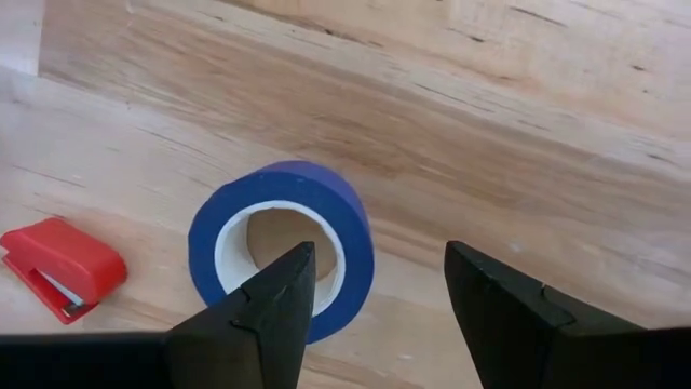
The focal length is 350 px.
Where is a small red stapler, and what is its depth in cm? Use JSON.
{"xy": [56, 268], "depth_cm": 13.1}
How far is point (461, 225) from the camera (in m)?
0.136
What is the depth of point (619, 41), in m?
0.121
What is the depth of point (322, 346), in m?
0.149
